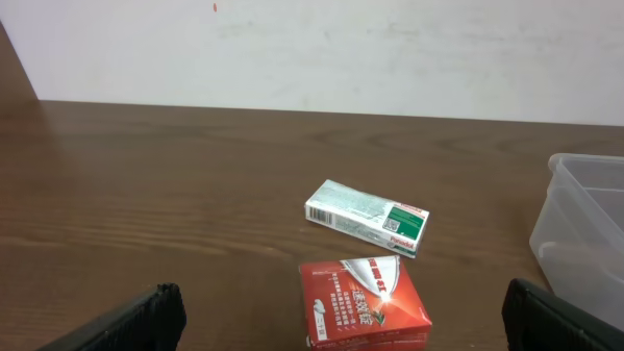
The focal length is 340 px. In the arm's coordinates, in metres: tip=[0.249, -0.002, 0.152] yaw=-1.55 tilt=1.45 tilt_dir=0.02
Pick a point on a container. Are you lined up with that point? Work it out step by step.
Container: at (598, 240)
Spot straight below the gripper: below the image
Offset right in the image ≈ 0.191 m
Offset up in the image ≈ 0.115 m
Image right, in the arm's axes = (cos(yaw), sin(yaw)) = (cos(-1.55), sin(-1.55)) = (0.021, -1.000)
Image up, in the arm's axes = (-sin(yaw), cos(yaw)) = (1.000, 0.021)
Move = offset right × image right + offset up × image up = 0.191 × (0.021, -1.000) + 0.115 × (1.000, 0.021) = (0.119, -0.189) m
Target = tip + move = (0.249, -0.002) + (0.119, -0.189) = (0.368, -0.191) m
Distance to move = √(0.119² + (-0.189)²) = 0.223 m
Lined up (within 0.02 m)? 0.223 ≥ 0.02, so no
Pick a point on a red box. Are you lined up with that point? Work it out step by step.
Red box: at (367, 317)
Spot straight below the gripper: below the image
Offset right in the image ≈ 0.030 m
Offset up in the image ≈ 0.081 m
Image right, in the arm's axes = (cos(yaw), sin(yaw)) = (cos(-1.55), sin(-1.55)) = (0.021, -1.000)
Image up, in the arm's axes = (-sin(yaw), cos(yaw)) = (1.000, 0.021)
Move = offset right × image right + offset up × image up = 0.030 × (0.021, -1.000) + 0.081 × (1.000, 0.021) = (0.082, -0.028) m
Target = tip + move = (0.249, -0.002) + (0.082, -0.028) = (0.331, -0.030) m
Distance to move = √(0.082² + (-0.028)²) = 0.087 m
Lined up (within 0.02 m)? 0.087 ≥ 0.02, so no
